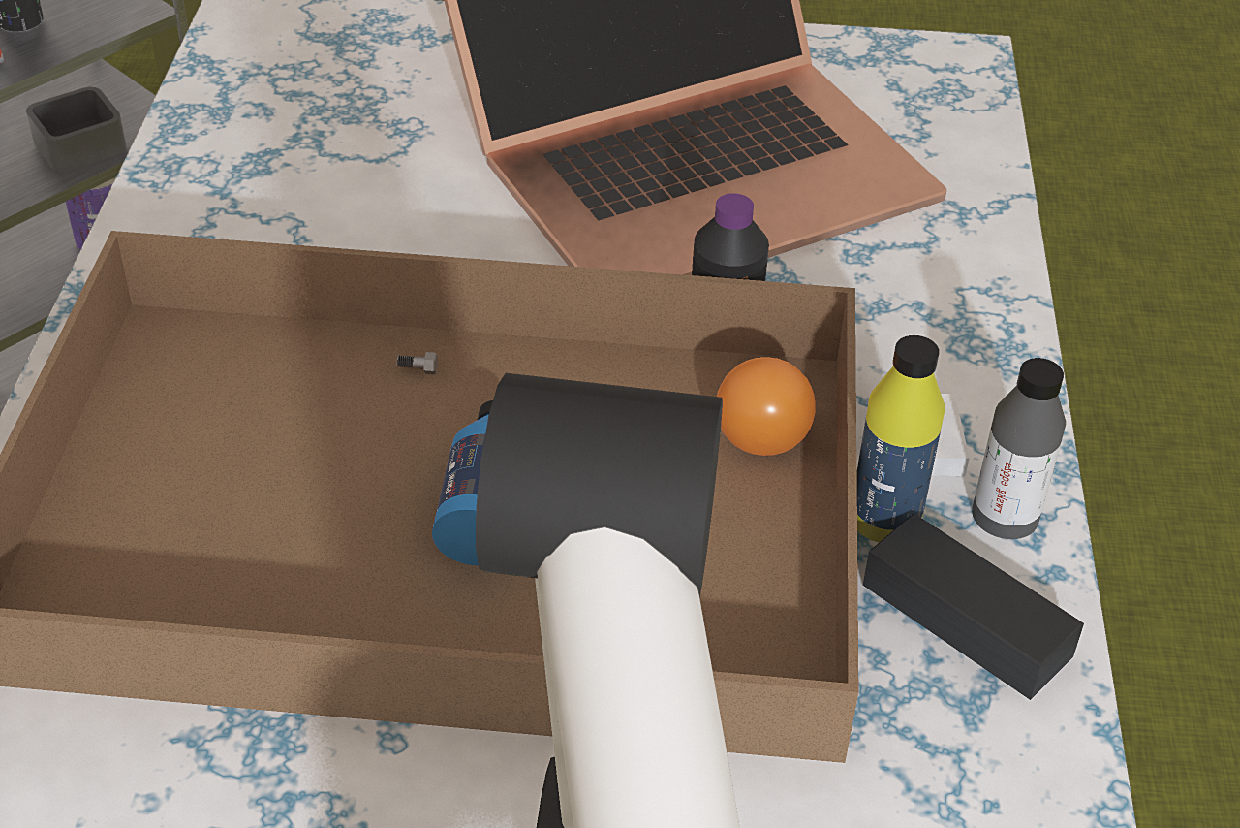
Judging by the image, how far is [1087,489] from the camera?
2295 millimetres

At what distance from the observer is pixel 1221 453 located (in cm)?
235.0

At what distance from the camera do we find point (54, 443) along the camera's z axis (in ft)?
4.301

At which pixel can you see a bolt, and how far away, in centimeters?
(419,362), 139.9 centimeters

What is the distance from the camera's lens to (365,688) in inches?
44.84

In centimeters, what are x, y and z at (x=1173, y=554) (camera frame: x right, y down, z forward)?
(70.1, 17.7, 221.5)

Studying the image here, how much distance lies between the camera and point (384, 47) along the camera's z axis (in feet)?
5.777

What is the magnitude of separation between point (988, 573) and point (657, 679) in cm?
71.4

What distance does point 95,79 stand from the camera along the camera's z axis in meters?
2.314

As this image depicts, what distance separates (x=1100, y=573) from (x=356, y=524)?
3.966 ft

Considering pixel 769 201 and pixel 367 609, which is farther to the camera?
pixel 769 201

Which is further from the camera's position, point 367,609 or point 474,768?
point 367,609

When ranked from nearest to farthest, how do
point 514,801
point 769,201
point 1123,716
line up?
point 514,801
point 769,201
point 1123,716

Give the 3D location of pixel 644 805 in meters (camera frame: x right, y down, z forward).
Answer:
(0.008, 0.119, 0.534)

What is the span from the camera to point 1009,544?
129.1cm

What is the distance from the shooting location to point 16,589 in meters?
1.232

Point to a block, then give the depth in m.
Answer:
[973, 605], 1.196 m

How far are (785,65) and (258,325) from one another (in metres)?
0.605

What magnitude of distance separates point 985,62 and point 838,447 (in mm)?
609
